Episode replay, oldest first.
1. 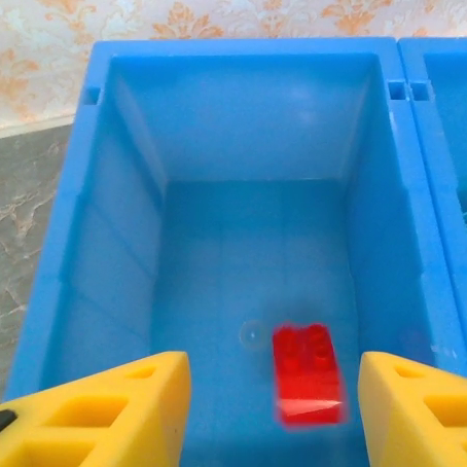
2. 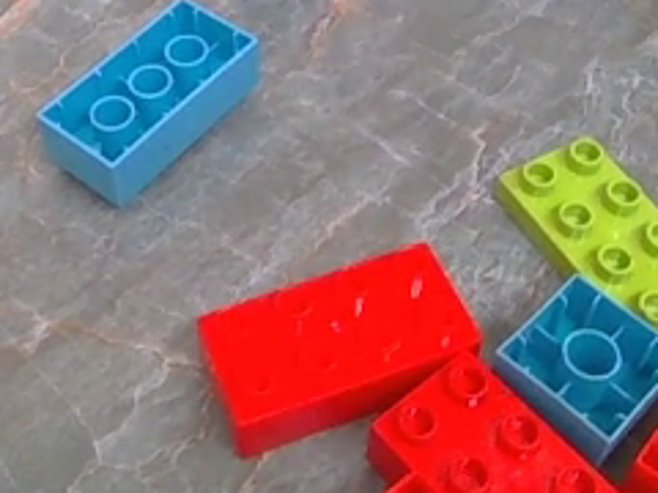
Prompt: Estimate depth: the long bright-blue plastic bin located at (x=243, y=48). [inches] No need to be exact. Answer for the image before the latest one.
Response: ~8 inches

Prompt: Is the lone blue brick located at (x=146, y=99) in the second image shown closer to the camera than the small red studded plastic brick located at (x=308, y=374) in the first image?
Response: no

